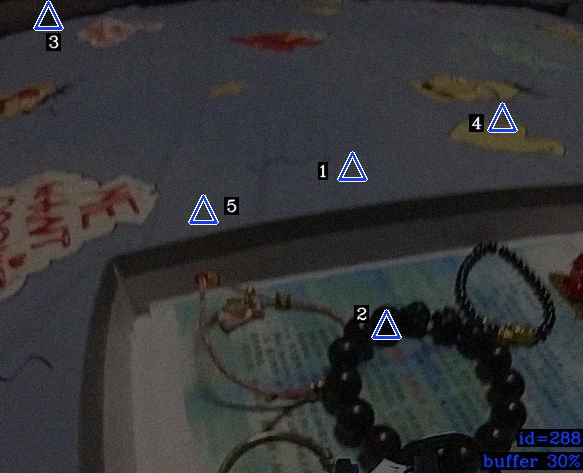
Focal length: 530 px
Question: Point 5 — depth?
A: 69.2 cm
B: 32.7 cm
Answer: B

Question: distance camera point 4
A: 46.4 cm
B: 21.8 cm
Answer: A

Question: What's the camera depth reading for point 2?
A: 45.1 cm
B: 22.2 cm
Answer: B

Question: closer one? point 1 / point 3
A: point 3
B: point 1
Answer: B

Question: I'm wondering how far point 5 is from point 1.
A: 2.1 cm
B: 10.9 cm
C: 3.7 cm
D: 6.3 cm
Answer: B

